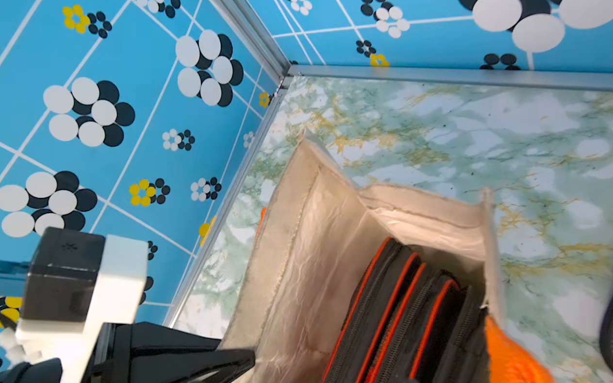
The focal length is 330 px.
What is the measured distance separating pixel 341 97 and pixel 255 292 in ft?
1.362

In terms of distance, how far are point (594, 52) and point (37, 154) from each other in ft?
2.364

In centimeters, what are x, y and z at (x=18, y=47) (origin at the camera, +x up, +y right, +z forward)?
(16.8, -36.5, 40.9)

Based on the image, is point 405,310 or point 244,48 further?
point 244,48

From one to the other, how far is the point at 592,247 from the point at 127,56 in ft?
2.130

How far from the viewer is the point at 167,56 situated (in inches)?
21.78

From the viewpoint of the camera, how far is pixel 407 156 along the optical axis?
0.491 m

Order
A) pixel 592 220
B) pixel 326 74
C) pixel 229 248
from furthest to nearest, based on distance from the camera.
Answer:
pixel 326 74 → pixel 229 248 → pixel 592 220

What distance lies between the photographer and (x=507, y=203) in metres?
0.407

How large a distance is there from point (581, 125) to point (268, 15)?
0.494 m

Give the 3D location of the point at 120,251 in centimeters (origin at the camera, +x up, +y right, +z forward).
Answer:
(-2.8, -9.3, 15.7)

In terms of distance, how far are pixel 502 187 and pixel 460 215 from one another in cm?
27.0

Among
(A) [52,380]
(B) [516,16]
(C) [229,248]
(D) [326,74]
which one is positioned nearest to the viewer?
(A) [52,380]

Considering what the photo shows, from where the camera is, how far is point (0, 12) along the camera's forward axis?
1.278ft

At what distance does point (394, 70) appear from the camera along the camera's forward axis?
0.567 metres

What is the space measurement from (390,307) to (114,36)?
517mm

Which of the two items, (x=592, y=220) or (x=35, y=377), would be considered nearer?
(x=35, y=377)

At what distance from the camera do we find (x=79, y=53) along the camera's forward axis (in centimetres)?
46.0

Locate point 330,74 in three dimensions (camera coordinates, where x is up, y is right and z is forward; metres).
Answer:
(0.204, 0.045, 0.634)

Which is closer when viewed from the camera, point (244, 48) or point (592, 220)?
point (592, 220)

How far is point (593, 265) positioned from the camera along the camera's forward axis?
34.5 centimetres

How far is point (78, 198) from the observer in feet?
1.627

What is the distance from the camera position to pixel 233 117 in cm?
68.1
